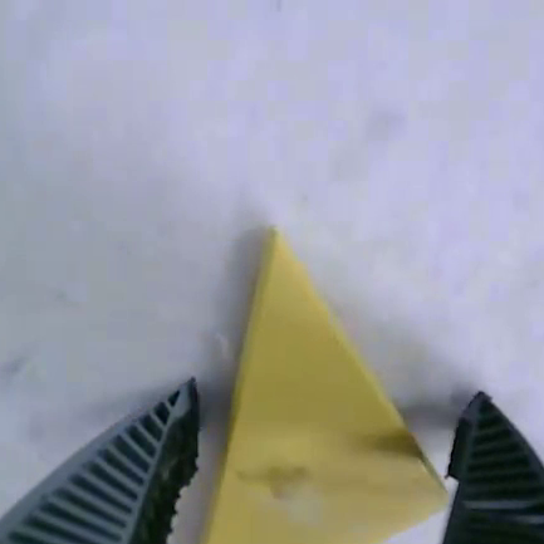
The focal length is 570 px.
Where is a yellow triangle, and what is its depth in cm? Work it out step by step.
Pixel: (326, 474)
Opposite edges: (232, 417), (424, 457)
Span in pixels = sqrt((424 - 232)**2 + (457 - 417)**2) = 196 px
Real span ~ 4.0 cm
Depth = focal length * real span / span in pixels = 570 * 4.0 / 196 = 11.6 cm
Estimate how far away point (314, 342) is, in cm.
11.0
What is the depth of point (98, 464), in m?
0.097
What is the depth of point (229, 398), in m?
0.117
